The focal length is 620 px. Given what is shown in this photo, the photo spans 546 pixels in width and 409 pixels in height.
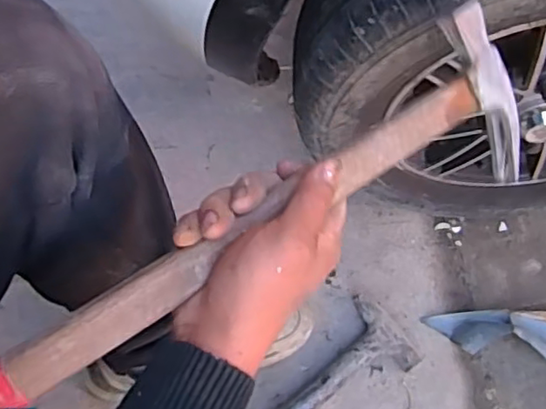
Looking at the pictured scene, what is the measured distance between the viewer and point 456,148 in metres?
0.720

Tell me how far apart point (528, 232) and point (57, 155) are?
690 mm

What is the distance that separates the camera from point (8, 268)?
1.476 ft

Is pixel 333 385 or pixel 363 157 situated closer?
pixel 363 157

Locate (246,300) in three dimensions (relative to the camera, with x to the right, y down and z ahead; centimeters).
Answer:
(-1.4, 5.5, 35.6)

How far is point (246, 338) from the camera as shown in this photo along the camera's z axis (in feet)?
1.180

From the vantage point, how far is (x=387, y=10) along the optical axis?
50.0 centimetres

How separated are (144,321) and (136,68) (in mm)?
646

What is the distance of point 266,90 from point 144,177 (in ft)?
1.560

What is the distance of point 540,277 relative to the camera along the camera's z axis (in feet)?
2.774

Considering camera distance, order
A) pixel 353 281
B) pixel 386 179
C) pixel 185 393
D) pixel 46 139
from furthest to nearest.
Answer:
pixel 353 281 → pixel 386 179 → pixel 46 139 → pixel 185 393

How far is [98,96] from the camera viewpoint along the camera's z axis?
0.424 meters

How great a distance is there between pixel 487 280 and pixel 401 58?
17.65 inches

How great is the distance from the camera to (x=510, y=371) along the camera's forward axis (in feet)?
2.657

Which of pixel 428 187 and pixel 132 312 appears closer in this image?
pixel 132 312

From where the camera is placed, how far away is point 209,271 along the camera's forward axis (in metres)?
0.383

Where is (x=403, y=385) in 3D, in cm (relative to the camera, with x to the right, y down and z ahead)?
(17.5, 24.3, 80.8)

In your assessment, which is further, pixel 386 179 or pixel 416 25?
pixel 386 179

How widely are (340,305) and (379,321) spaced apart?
0.063m

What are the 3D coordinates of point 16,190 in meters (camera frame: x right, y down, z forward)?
(-0.159, -0.009, 0.410)

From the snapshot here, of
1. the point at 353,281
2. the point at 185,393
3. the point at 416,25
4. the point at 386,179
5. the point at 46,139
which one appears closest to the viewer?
the point at 185,393

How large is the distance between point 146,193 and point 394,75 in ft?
0.784

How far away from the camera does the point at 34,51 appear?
376 mm
